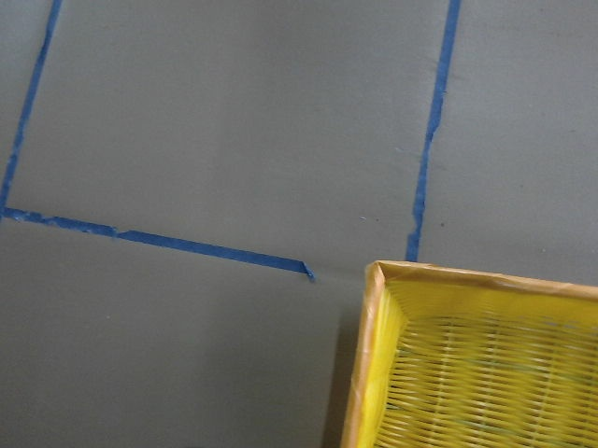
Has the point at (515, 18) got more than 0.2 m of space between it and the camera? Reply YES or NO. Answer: YES
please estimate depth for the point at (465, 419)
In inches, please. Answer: The depth is 13.2 in.
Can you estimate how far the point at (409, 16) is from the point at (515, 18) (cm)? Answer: The distance is about 9.5 cm.
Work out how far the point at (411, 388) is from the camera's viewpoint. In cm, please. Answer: Around 34.5 cm.
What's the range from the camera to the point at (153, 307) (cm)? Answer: Close to 39.4 cm.
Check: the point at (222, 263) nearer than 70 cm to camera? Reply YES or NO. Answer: YES
